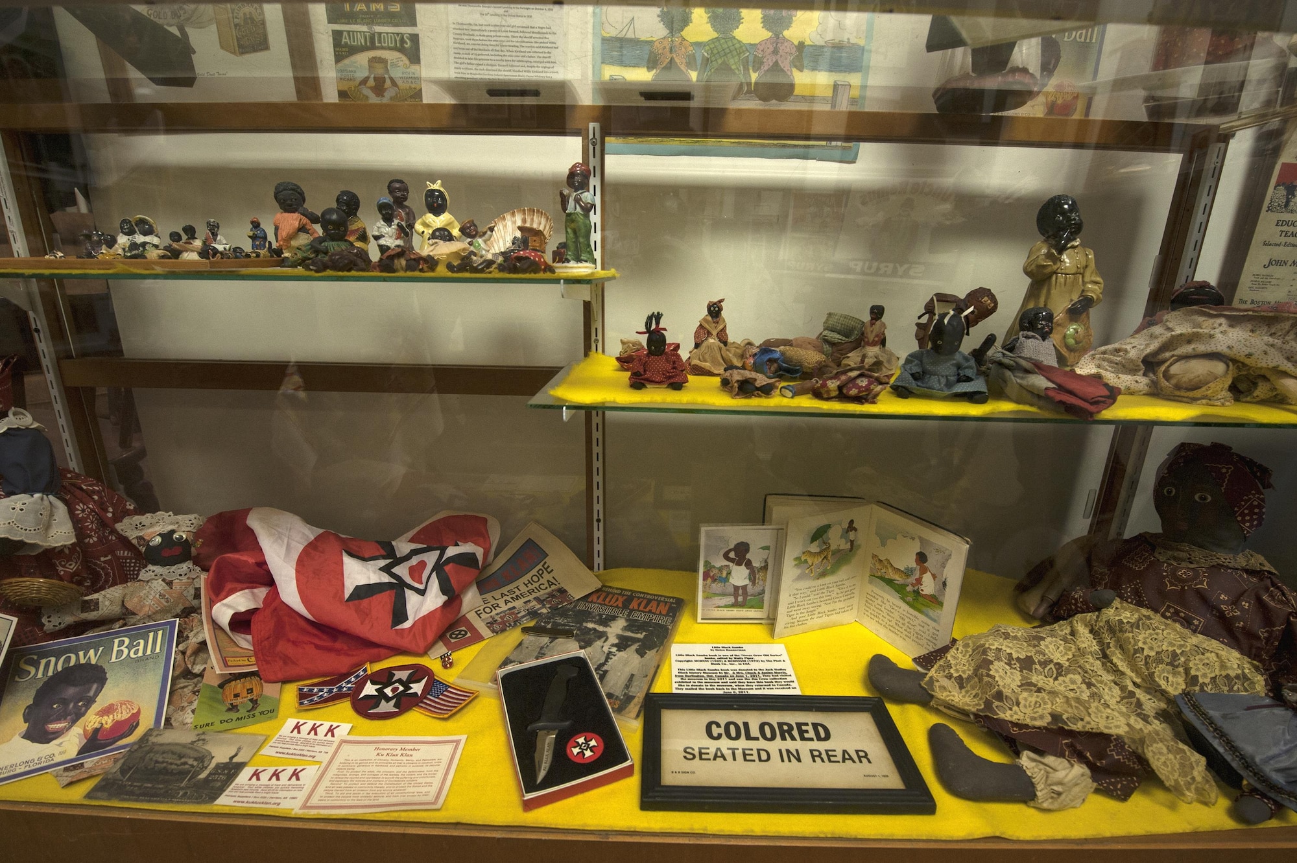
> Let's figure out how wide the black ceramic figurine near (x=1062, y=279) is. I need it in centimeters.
Probably around 8.0 centimeters.
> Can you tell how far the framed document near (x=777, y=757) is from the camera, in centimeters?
Approximately 66.8 centimeters.
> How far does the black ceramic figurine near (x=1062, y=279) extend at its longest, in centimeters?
It measures roughly 18.8 centimeters.
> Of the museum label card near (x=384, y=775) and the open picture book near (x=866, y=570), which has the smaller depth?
The closer one is the museum label card.
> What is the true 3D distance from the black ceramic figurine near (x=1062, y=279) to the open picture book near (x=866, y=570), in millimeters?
About 406 millimeters.
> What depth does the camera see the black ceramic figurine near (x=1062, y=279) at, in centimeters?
The depth is 74.0 centimeters.
